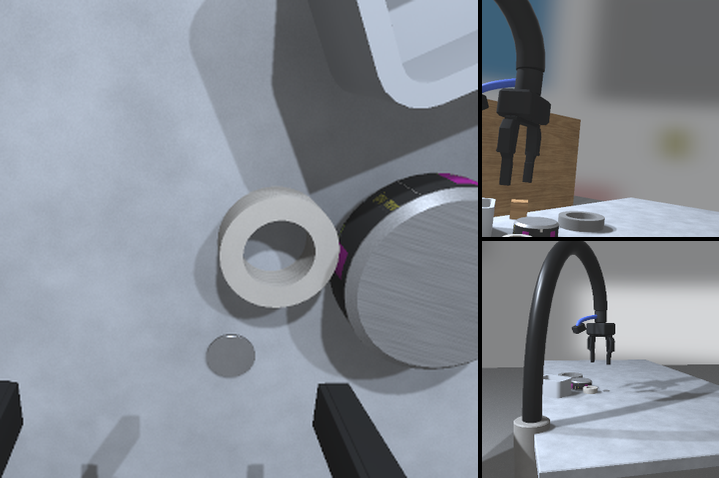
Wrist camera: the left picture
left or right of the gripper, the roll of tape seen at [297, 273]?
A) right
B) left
A
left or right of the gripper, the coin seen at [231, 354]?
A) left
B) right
B
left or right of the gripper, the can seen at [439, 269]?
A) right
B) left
A
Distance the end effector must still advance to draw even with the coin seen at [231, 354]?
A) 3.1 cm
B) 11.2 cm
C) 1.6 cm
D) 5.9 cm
B
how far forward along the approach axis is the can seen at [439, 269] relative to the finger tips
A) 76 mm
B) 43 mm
A
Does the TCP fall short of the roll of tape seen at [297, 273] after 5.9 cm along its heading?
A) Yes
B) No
A
